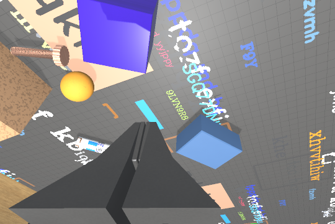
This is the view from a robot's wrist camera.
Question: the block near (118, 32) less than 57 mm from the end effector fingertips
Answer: no

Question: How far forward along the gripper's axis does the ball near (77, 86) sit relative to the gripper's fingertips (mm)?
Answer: 86 mm

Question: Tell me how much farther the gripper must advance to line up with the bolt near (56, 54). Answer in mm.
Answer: 95 mm

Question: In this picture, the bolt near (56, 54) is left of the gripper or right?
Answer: left

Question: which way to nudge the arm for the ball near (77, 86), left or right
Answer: left

